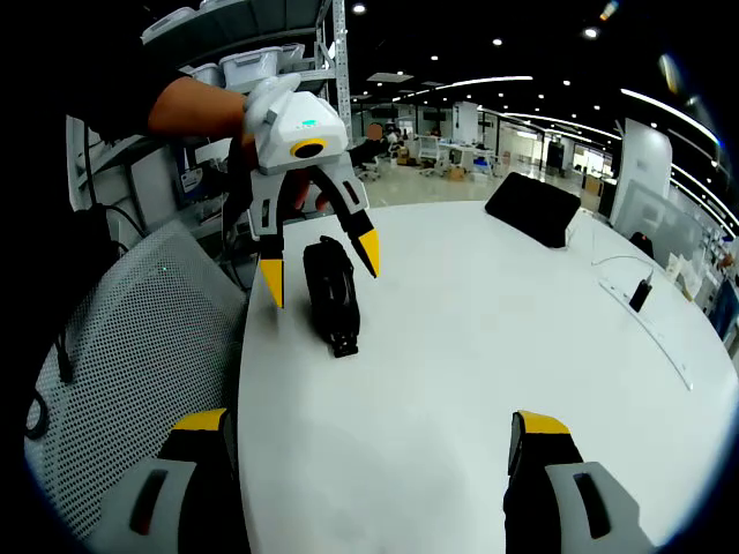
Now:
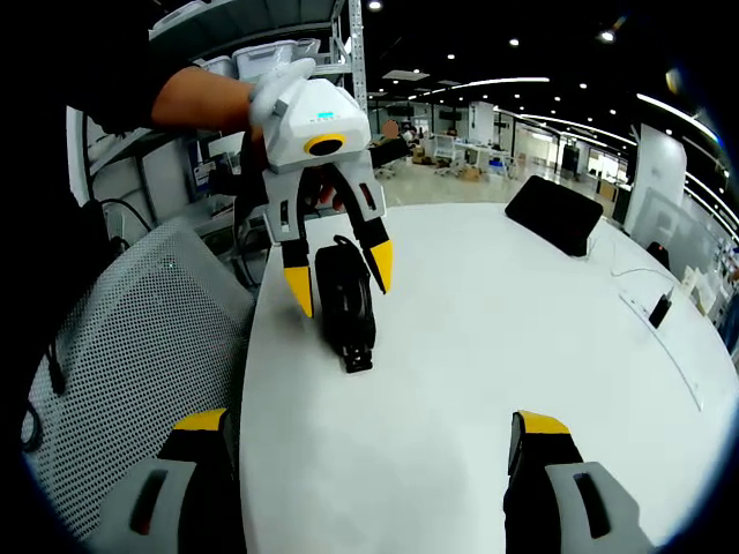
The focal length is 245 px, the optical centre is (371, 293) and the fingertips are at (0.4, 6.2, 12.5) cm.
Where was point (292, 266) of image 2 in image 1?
[271, 258]
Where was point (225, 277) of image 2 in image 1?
[220, 277]
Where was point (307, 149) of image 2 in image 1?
[293, 152]
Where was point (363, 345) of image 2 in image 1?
[349, 332]
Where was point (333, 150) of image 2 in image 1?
[315, 153]
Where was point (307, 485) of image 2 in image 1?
[302, 480]
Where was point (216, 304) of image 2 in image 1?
[212, 302]
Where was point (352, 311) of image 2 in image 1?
[337, 299]
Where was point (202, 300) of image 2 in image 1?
[199, 299]
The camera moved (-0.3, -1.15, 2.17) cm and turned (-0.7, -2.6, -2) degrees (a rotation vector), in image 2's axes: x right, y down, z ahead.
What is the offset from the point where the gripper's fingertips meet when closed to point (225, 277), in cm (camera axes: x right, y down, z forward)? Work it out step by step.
In image 1: (220, 277)
Lens distortion: too large to triangulate
Depth by eye ~ 28.5 cm
Right of the camera ~ -19.5 cm
Down from the camera ~ -2.1 cm
From the fingertips = (right, down, depth) - fingertips = (-19.5, -2.1, 28.5) - (0.4, 6.2, 12.5) = (-19.9, -8.3, 16.0) cm
Between the fingers? no
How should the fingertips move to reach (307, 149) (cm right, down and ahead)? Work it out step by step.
In image 1: (293, 152)
Lens distortion: too large to triangulate
Depth by eye ~ 13.5 cm
Right of the camera ~ -4.1 cm
Down from the camera ~ -9.3 cm
From the fingertips = (right, down, depth) - fingertips = (-4.1, -9.3, 13.5) - (0.4, 6.2, 12.5) = (-4.5, -15.5, 1.0) cm
Between the fingers? no
